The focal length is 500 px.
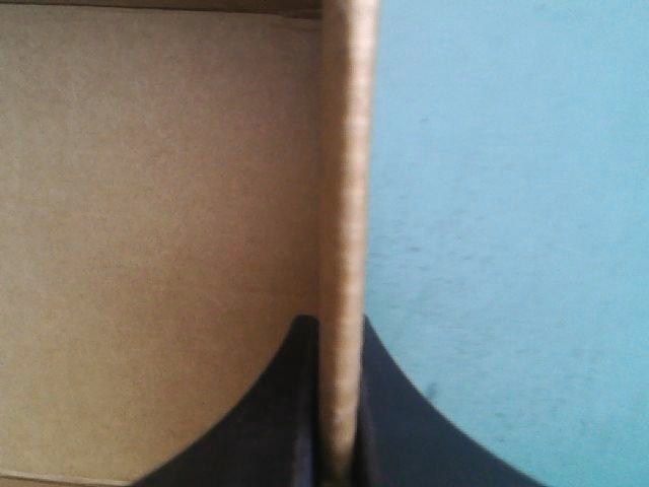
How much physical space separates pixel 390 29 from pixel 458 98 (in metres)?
0.054

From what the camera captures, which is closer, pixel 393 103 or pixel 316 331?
pixel 316 331

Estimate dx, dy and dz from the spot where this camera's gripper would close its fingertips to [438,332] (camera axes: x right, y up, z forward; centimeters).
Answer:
(6.1, -2.9, 15.0)

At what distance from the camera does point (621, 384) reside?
0.909ft

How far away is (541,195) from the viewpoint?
0.280 m

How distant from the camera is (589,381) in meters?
0.276

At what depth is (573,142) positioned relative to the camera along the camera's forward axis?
28.3 centimetres

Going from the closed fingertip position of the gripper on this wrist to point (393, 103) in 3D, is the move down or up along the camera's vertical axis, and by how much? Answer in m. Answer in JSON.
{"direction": "up", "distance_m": 0.096}

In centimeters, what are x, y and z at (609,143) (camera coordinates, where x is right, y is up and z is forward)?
(16.1, 4.3, 28.4)

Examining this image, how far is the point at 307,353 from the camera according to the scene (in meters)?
0.098

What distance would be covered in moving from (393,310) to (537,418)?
97mm

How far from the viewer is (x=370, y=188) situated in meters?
0.274

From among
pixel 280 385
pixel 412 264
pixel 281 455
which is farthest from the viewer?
pixel 412 264

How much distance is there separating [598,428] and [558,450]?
26 mm

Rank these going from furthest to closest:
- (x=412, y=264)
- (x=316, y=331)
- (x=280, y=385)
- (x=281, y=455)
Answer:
(x=412, y=264) > (x=316, y=331) > (x=280, y=385) > (x=281, y=455)

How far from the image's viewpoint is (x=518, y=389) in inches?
10.76

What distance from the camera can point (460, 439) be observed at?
0.072 m

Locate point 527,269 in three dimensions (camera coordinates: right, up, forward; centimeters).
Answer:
(11.2, -2.7, 27.7)

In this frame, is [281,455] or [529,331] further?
[529,331]

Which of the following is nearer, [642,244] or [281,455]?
[281,455]

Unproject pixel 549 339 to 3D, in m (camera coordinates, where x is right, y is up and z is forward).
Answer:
(0.123, -0.065, 0.276)

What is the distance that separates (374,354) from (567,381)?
0.737ft

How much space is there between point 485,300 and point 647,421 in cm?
11.2

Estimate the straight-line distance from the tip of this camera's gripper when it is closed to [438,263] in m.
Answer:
0.164

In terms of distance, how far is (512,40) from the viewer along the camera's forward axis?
28.3cm

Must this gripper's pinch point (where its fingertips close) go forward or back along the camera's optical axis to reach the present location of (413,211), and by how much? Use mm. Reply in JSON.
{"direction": "forward", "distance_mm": 153}

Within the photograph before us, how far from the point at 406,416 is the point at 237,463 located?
27mm
